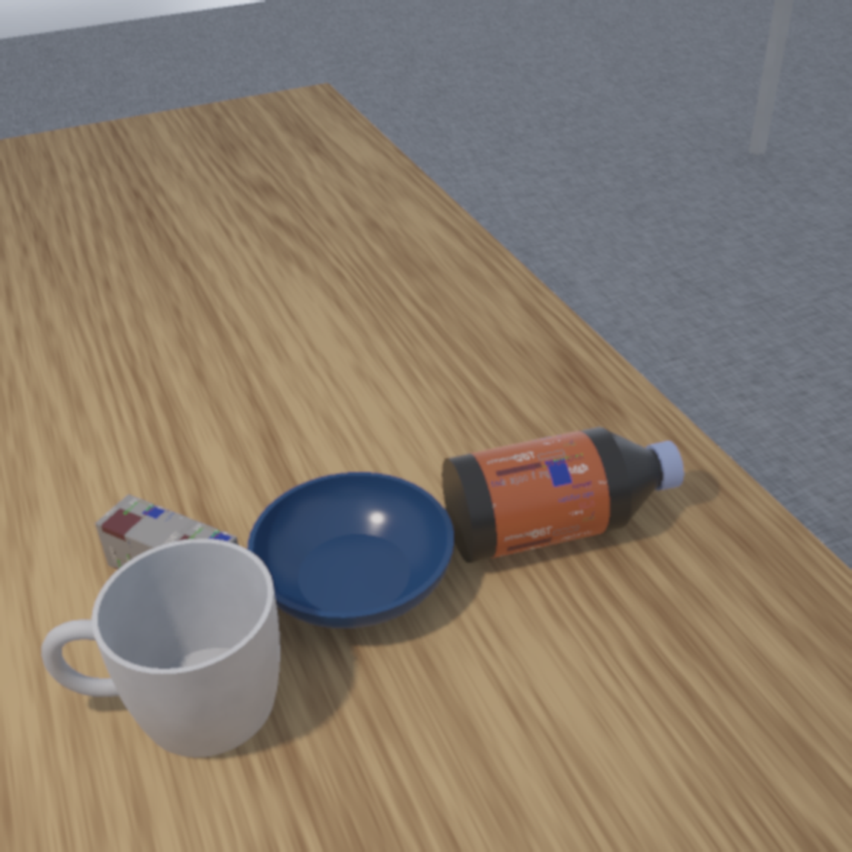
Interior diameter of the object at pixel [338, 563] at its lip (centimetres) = 12 centimetres
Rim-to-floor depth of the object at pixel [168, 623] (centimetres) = 8 centimetres
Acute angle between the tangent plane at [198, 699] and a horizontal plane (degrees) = 88°
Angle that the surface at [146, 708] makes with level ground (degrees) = 86°
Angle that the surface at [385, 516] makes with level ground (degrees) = 39°
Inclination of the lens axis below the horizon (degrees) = 38°
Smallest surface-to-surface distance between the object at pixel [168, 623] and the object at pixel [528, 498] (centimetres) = 13 centimetres
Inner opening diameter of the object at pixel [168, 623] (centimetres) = 8 centimetres
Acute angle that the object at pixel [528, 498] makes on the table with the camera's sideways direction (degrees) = 16°
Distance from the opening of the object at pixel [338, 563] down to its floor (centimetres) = 3 centimetres
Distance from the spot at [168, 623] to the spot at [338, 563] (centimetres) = 11 centimetres
